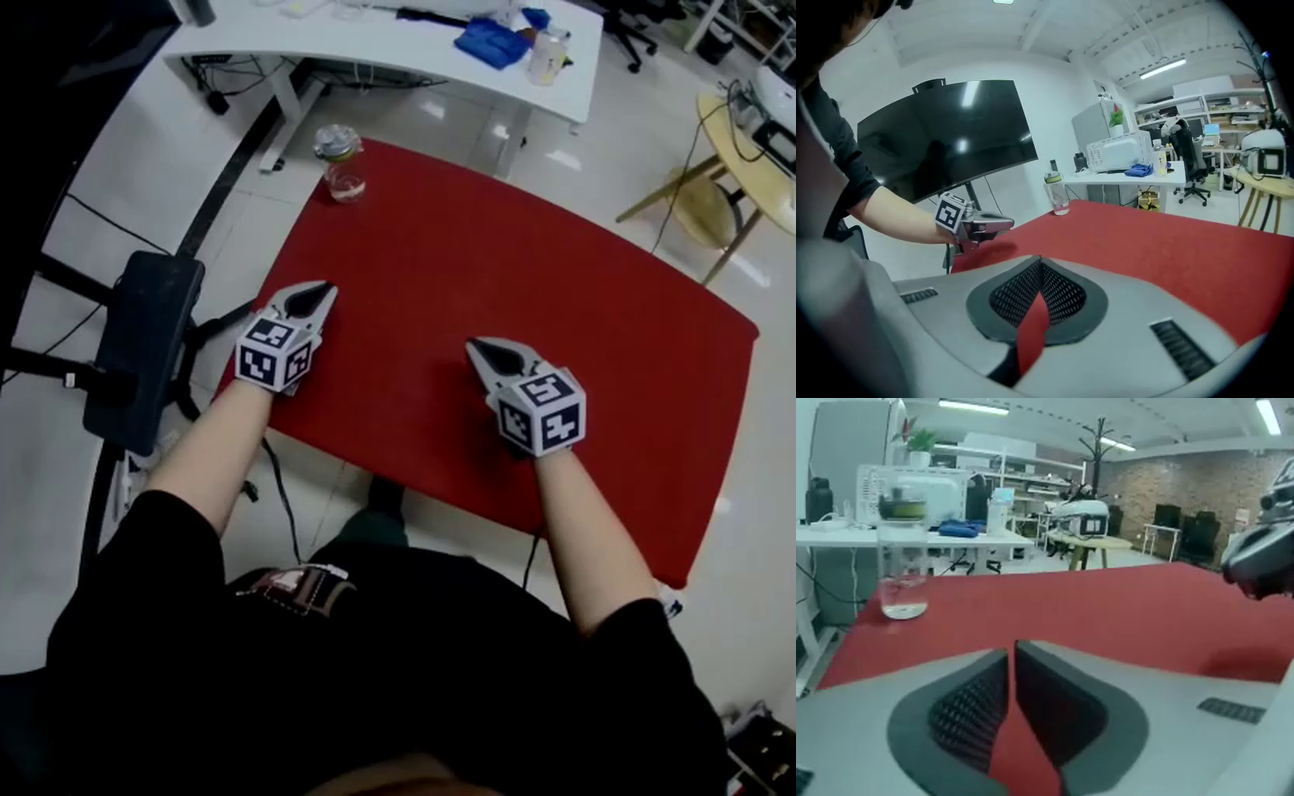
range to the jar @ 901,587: 23.8 centimeters.
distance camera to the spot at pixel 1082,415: 325.3 centimeters.
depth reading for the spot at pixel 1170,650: 28.7 centimeters.
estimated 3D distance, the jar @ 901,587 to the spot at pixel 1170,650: 37.7 centimeters.
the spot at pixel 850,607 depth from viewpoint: 101.7 centimeters.
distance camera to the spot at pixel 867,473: 52.2 centimeters.
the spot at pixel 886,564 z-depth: 22.0 centimeters.
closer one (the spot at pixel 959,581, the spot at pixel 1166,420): The spot at pixel 959,581.
